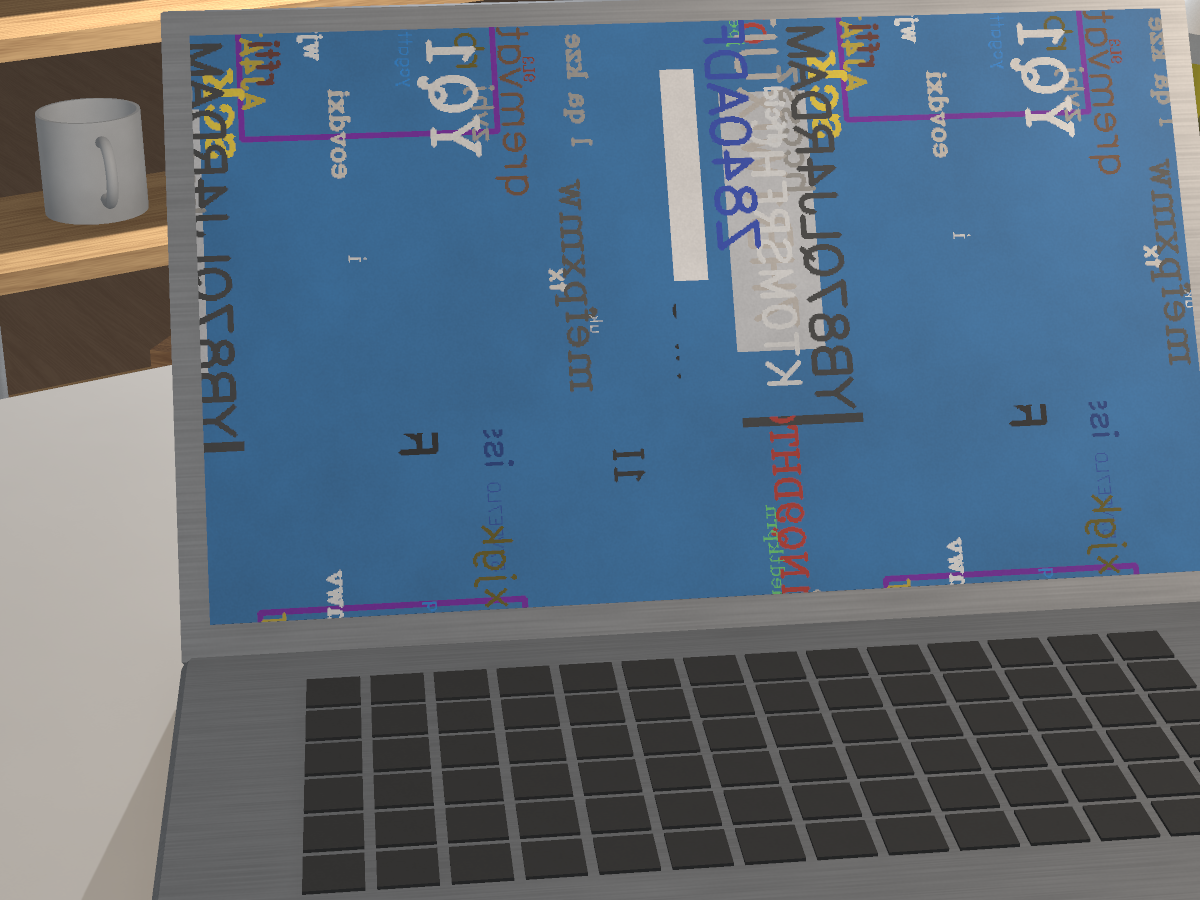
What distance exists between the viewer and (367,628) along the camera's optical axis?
68.4 cm

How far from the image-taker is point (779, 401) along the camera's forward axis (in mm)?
708

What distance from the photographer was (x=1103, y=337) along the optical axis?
721mm

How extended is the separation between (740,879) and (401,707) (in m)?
0.128

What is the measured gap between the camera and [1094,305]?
0.723m

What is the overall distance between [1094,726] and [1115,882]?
79mm

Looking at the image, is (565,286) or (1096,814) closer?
(1096,814)

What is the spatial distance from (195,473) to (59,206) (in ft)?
4.244

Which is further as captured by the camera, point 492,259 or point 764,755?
point 492,259

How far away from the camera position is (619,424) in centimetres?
70.2

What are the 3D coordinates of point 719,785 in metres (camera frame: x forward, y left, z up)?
(0.610, -0.033, -0.092)

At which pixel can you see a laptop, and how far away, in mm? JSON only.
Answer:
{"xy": [685, 451], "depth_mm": 702}

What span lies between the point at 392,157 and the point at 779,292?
132 mm

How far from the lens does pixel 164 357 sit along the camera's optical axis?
2.023m

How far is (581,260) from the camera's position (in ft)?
2.329

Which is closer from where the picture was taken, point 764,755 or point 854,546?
point 764,755

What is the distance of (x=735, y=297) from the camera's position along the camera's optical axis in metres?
0.712

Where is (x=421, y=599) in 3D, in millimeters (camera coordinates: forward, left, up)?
(687, 55, -46)
